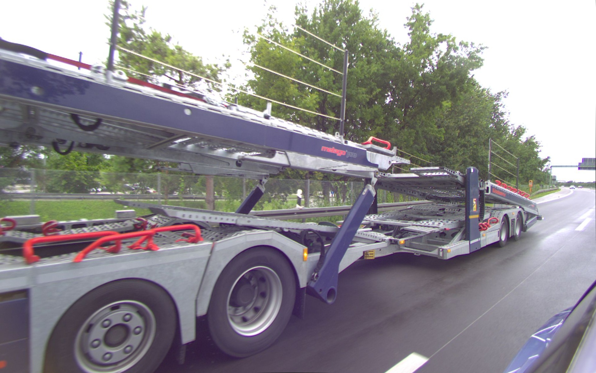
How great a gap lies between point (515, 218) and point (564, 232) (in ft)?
11.2

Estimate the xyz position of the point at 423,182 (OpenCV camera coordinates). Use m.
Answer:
(3.36, -0.02, 8.02)

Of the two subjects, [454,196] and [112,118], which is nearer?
[112,118]

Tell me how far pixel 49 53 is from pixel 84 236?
2.33m

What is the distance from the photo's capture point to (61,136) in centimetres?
378

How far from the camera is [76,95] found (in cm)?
186

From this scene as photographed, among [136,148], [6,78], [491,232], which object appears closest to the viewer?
[6,78]

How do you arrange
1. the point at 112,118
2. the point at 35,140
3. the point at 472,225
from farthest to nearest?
the point at 472,225 > the point at 35,140 > the point at 112,118

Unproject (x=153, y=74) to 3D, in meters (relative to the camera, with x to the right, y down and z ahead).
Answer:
(-1.01, -0.75, 2.22)

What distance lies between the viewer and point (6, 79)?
5.45ft

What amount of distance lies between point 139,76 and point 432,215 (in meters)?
7.07

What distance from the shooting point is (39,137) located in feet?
11.9

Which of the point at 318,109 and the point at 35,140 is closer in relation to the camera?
the point at 318,109

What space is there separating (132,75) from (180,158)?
2792 millimetres

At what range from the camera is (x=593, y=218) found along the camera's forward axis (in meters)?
14.1

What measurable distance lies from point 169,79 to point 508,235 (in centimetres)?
877

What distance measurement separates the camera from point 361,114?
12.1 ft

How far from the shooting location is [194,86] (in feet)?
7.68

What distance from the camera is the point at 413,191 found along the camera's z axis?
922 centimetres

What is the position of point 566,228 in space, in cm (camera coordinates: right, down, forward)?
(948, 153, 1073)

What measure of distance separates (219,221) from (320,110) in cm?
287

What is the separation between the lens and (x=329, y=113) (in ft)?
10.9

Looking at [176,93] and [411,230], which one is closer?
[176,93]
